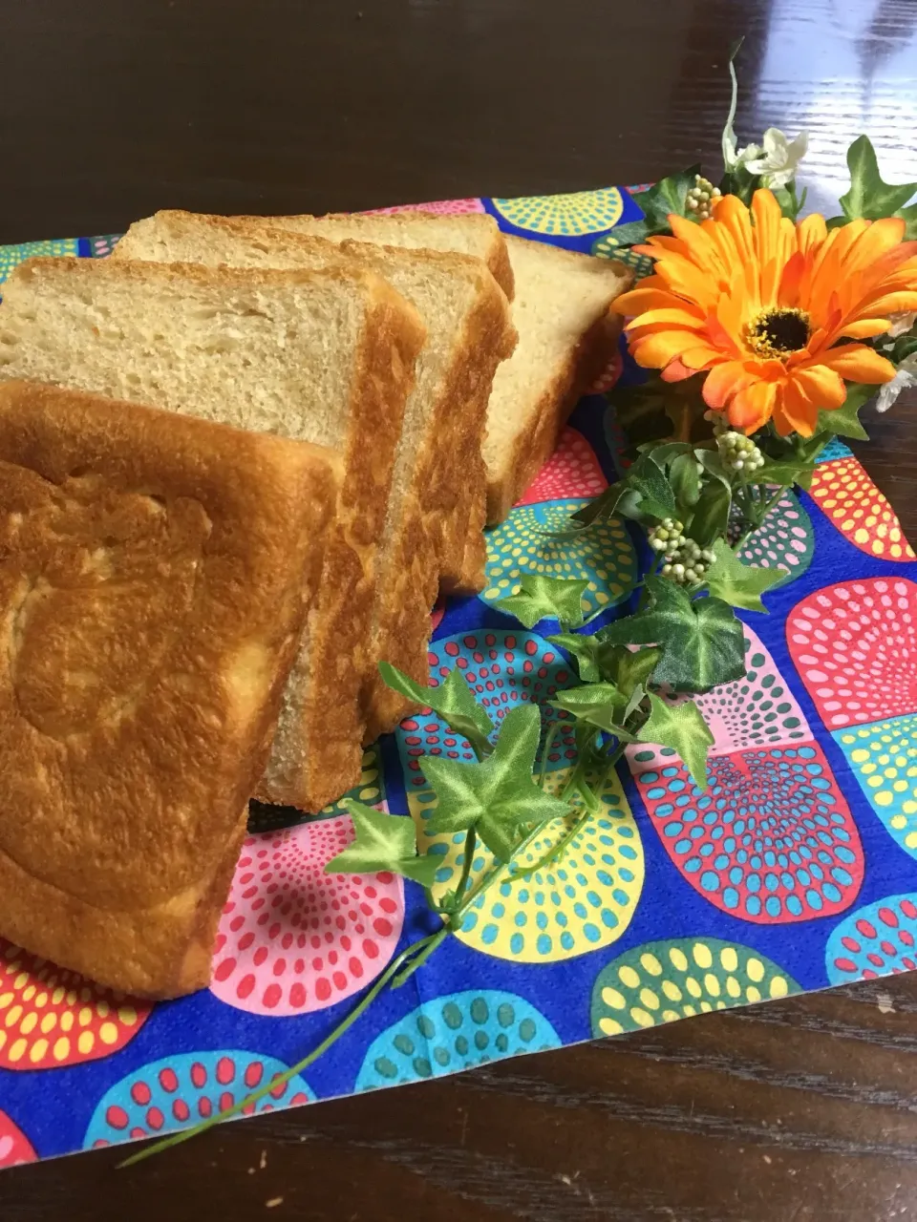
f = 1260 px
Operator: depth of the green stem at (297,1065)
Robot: Approximately 24 cm.
